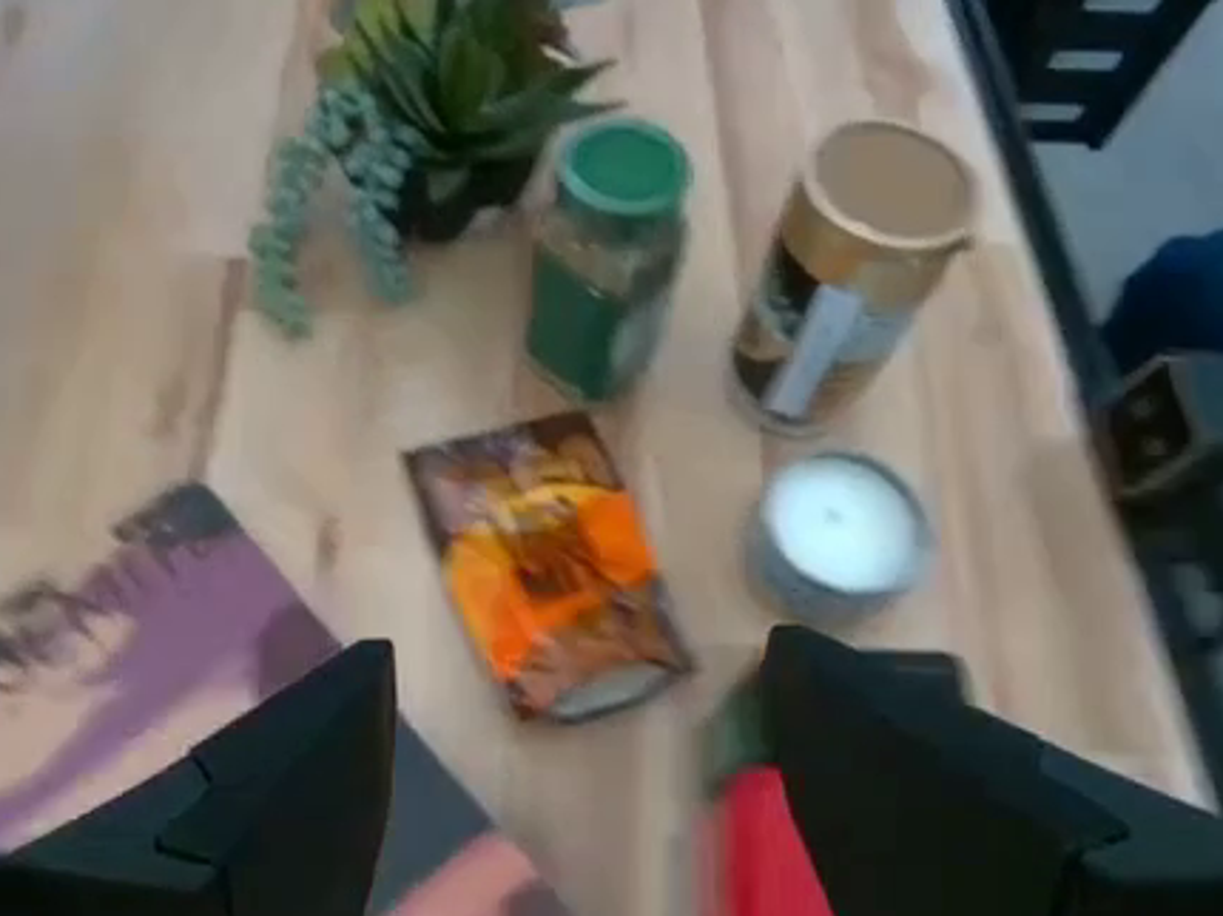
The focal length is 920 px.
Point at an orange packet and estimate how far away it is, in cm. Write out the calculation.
Pixel: (547, 564)
Opposite edges: (451, 601), (646, 536)
Size in the image = sqrt((646 - 451)**2 + (601 - 536)**2) = 206 px
Actual size ~ 7.7 cm
Depth = focal length * actual size / size in the image = 920 * 7.7 / 206 = 34.4 cm
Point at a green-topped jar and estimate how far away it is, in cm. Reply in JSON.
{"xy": [607, 254], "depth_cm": 31.0}
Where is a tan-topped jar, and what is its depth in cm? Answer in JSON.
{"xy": [848, 263], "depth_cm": 29.7}
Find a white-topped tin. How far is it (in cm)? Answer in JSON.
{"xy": [840, 533], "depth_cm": 33.2}
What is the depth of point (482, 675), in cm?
33.1
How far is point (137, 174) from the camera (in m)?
0.44
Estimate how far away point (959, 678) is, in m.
0.26
